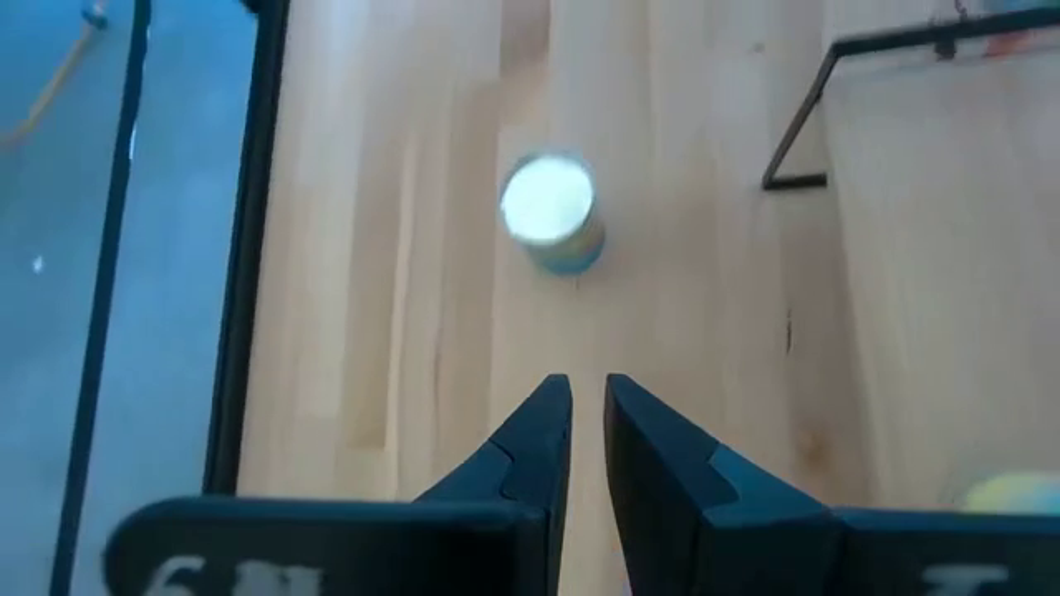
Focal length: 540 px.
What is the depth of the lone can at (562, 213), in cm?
37.4
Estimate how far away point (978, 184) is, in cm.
26.7
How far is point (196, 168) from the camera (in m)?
1.651
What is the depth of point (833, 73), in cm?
29.0
